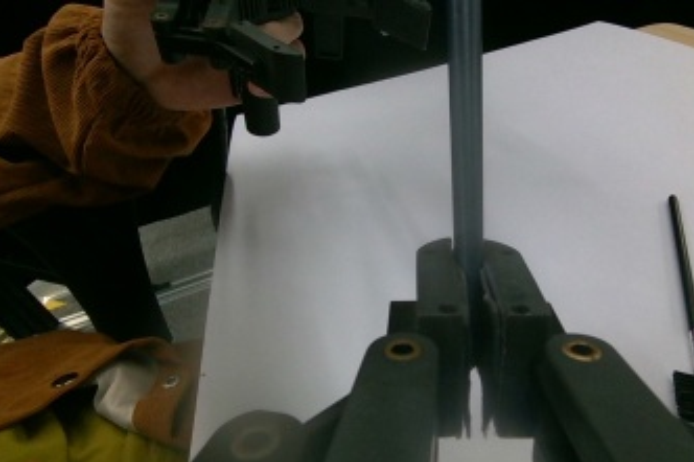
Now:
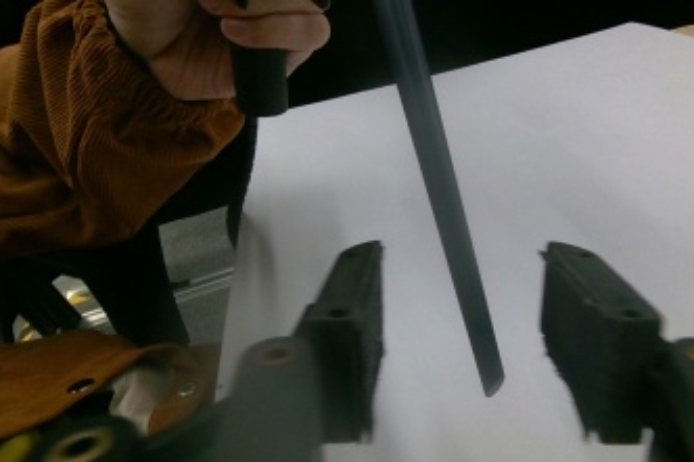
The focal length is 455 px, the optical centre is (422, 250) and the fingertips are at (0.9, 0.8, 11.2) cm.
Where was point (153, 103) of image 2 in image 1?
[142, 109]
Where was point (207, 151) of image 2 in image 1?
[183, 147]
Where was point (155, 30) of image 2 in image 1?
[141, 53]
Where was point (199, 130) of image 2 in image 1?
[176, 129]
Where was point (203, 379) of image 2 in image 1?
[186, 372]
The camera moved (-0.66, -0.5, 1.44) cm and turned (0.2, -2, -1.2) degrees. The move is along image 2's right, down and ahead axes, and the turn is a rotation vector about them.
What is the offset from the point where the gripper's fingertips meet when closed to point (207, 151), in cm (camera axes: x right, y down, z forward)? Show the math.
Match in image 1: (183, 147)
Lens distortion: small
Without the rotation = (183, 147) rotated by (-0.2, 2, 1.2) degrees = (205, 146)
Shift in y = 146 - 151 = -5 px, too small to triangulate
Estimated depth ≈ 24.9 cm
Right of the camera = (x - centre x) × depth / focal length = (207 - 422) × 24.9 / 455 = -11.8 cm
Down from the camera = (y - centre y) × depth / focal length = (151 - 250) × 24.9 / 455 = -5.4 cm
From the fingertips = (right, down, depth) - fingertips = (-11.8, -5.4, 24.9) - (0.9, 0.8, 11.2) = (-12.7, -6.2, 13.7) cm
Would the fingertips close on that exact spot? no
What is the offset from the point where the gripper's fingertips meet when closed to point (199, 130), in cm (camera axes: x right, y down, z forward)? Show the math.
Match in image 1: (176, 129)
Lens distortion: small
Without the rotation = (176, 129) rotated by (-0.2, 2, 1.2) degrees = (199, 128)
Shift in y = 128 - 130 = -2 px, too small to triangulate
Estimated depth ≈ 24.2 cm
Right of the camera = (x - centre x) × depth / focal length = (199 - 422) × 24.2 / 455 = -11.9 cm
Down from the camera = (y - centre y) × depth / focal length = (130 - 250) × 24.2 / 455 = -6.4 cm
From the fingertips = (right, down, depth) - fingertips = (-11.9, -6.4, 24.2) - (0.9, 0.8, 11.2) = (-12.8, -7.2, 13.0) cm
Would the fingertips close on that exact spot? no
